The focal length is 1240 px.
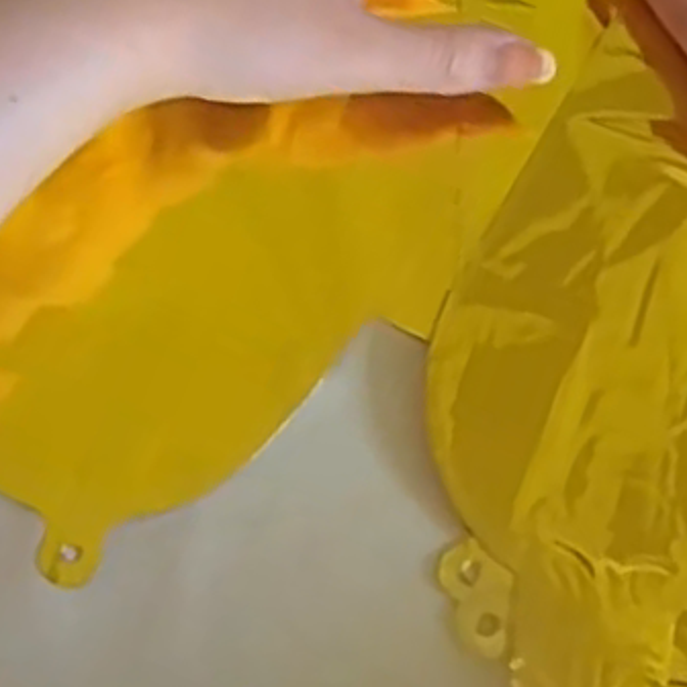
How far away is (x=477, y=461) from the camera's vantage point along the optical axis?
13.49 inches

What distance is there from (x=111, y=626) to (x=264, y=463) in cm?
5.7

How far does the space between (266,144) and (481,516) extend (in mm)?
129

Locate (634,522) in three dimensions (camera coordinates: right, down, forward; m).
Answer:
(0.076, 0.046, 0.338)

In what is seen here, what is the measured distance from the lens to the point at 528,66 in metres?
0.354

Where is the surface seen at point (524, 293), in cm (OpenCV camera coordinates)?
(5.2, -1.5, 35.6)

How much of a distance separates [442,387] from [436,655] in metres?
0.069

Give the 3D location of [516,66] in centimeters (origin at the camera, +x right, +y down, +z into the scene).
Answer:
(5.0, -8.0, 35.5)

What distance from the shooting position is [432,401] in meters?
0.346

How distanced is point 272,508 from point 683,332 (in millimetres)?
124

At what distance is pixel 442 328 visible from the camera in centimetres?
35.1

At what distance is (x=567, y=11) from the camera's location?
38.8cm

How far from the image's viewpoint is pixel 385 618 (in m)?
0.336

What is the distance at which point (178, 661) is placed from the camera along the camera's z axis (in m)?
0.331

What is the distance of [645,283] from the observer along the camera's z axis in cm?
35.9

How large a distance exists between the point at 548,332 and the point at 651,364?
0.029 meters

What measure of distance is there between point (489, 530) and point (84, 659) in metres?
0.109

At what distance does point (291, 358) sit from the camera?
0.354 meters
